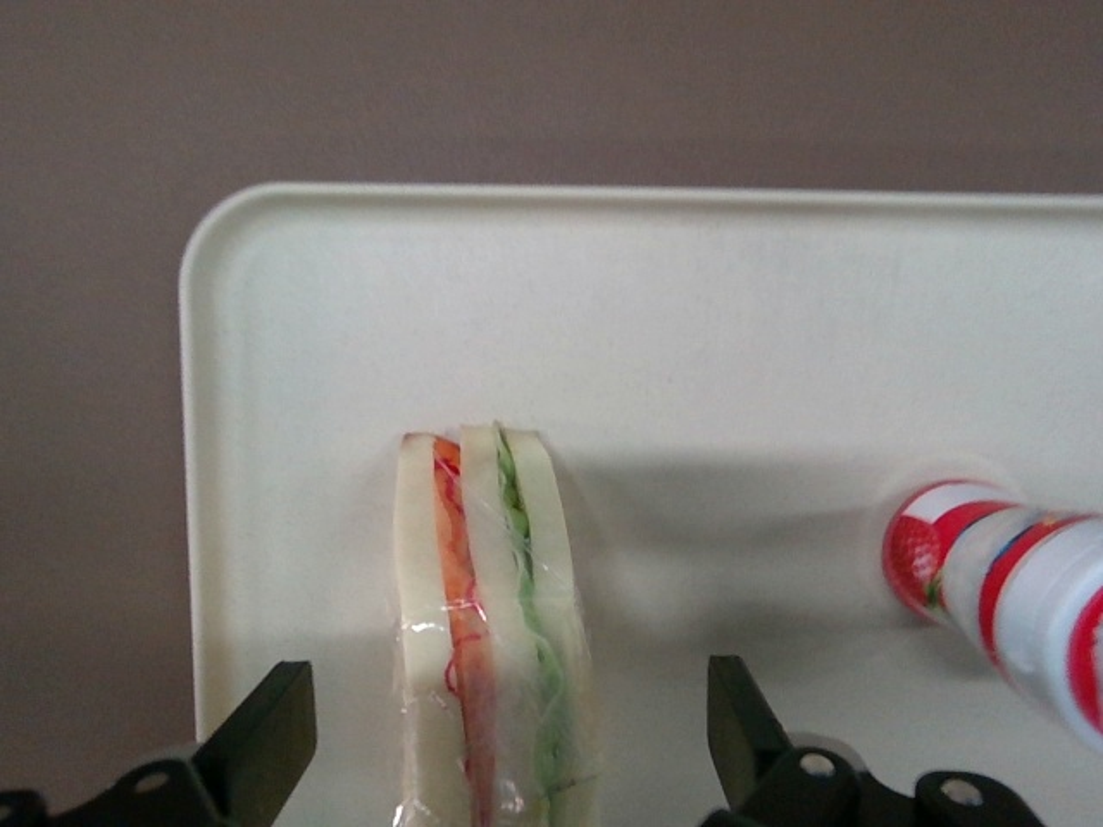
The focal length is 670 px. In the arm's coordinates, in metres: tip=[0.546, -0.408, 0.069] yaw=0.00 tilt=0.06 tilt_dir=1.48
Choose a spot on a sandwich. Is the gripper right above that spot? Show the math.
Sandwich: at (495, 653)
Where the gripper would land: (507, 632)
Offset right in the picture ≈ -0.003 m
Offset up in the picture ≈ -0.004 m
Picture right, in the arm's axes = (cos(yaw), sin(yaw)) = (cos(0.00), sin(0.00)) = (1.000, 0.000)
Picture up, in the arm's axes = (-sin(yaw), cos(yaw)) = (0.000, 1.000)
Move = offset right × picture right + offset up × picture up = -0.003 × (1.000, 0.000) + (-0.004) × (0.000, 1.000) = (-0.003, -0.004) m
New position = tip + move = (0.546, -0.408) + (-0.003, -0.004) = (0.543, -0.412) m
Length of the move = √((-0.003)² + (-0.004)²) = 0.005 m
Lined up (within 0.02 m)? 0.005 < 0.02, so yes
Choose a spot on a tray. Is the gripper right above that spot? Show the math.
Tray: at (741, 369)
Where the gripper would land: (507, 632)
Offset right in the picture ≈ 0.075 m
Offset up in the picture ≈ 0.063 m
Picture right, in the arm's axes = (cos(yaw), sin(yaw)) = (cos(0.00), sin(0.00)) = (1.000, 0.000)
Picture up, in the arm's axes = (-sin(yaw), cos(yaw)) = (0.000, 1.000)
Move = offset right × picture right + offset up × picture up = 0.075 × (1.000, 0.000) + 0.063 × (0.000, 1.000) = (0.075, 0.063) m
New position = tip + move = (0.546, -0.408) + (0.075, 0.063) = (0.621, -0.345) m
Length of the move = √(0.075² + 0.063²) = 0.098 m
Lined up (within 0.02 m)? 0.098 ≥ 0.02, so no
